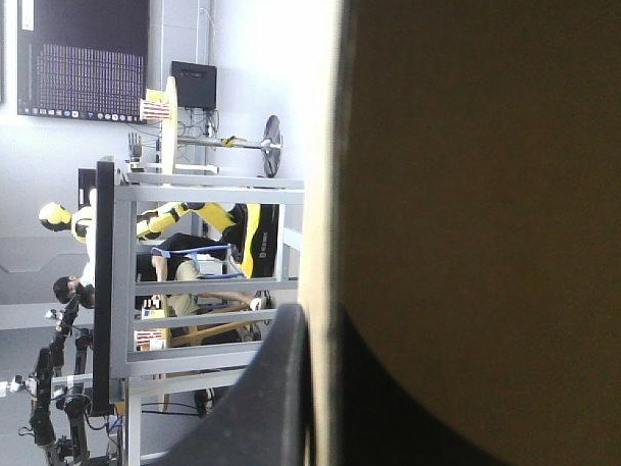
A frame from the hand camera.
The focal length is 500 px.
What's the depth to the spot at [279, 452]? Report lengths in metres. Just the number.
0.07
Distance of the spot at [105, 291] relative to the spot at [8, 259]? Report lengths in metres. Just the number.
3.95
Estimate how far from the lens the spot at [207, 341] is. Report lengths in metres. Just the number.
3.30
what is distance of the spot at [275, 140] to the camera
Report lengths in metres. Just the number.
3.54
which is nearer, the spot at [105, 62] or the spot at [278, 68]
spot at [278, 68]
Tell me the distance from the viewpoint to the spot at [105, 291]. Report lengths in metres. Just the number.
1.53
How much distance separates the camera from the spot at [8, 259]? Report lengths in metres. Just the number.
4.79
